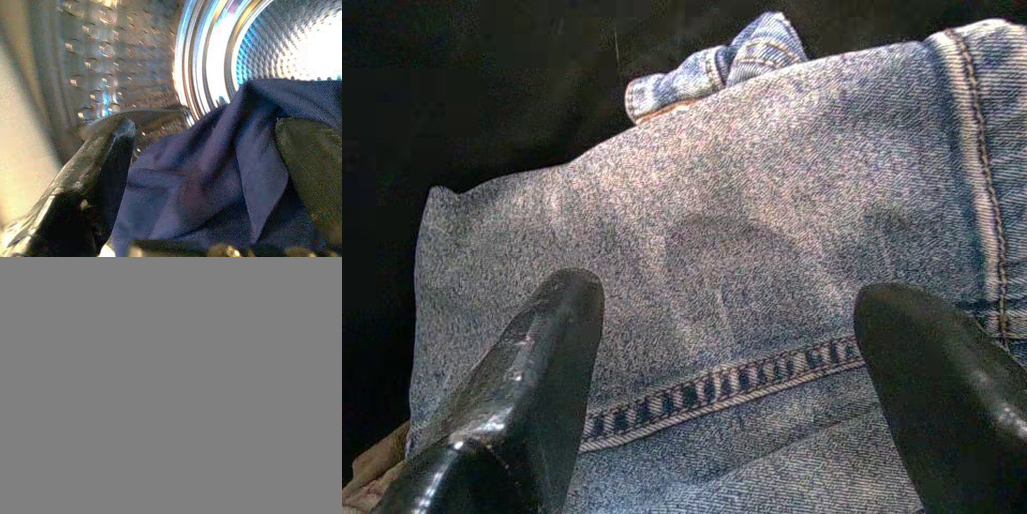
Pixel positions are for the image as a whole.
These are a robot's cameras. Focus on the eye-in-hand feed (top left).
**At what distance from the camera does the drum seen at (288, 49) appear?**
45.5cm

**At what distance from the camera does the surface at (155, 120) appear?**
48.5cm

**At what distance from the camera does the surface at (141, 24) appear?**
44.8cm

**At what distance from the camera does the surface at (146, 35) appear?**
47.1cm

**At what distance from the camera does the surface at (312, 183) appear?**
7.4cm

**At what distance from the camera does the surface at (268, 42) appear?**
47.5cm

